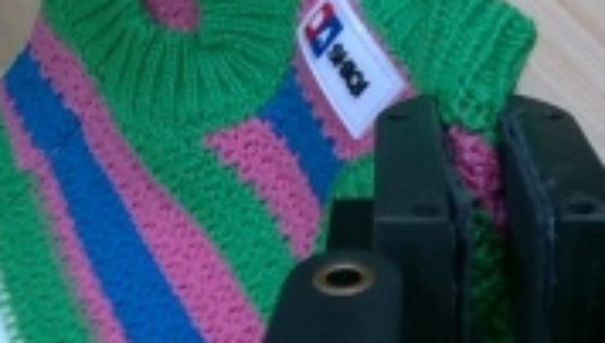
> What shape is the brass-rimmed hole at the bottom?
The hole is round, looking oval from this angle.
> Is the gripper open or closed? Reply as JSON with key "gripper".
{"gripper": "mostly closed, with a narrow gap"}
> Given the spot at pixel (576, 5) and the white label at (344, 59), return the one closer to the camera.
The white label at (344, 59)
> Estimate how far from the lens the spot at pixel (385, 236) is.
7.4 centimetres
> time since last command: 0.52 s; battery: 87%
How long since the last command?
0.52 s
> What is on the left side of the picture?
It is a striped knitted item in green, pink and blue.
> The spot at pixel (450, 174) is how far from the camera?
8.6 centimetres
